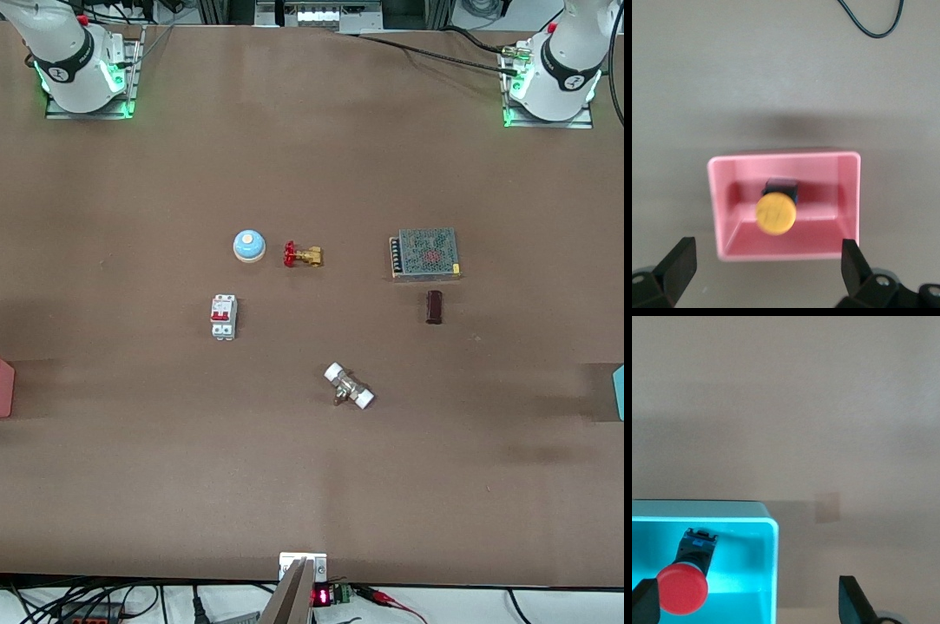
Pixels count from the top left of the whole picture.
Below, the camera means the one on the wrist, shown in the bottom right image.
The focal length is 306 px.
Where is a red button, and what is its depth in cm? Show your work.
Location: (683, 587)
Opposite edges: (680, 562), (685, 615)
Span in the image = √((685 - 680)² + (615 - 562)²) = 53 px
Physical span ≈ 3.7 cm
Distance from the camera = focal length · physical span / span in the image = 306 · 3.7 / 53 = 21.4 cm
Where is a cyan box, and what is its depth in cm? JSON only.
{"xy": [673, 511], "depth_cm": 23.4}
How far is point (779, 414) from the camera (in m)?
0.272
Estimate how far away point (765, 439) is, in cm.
27.5
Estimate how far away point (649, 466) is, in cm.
27.3
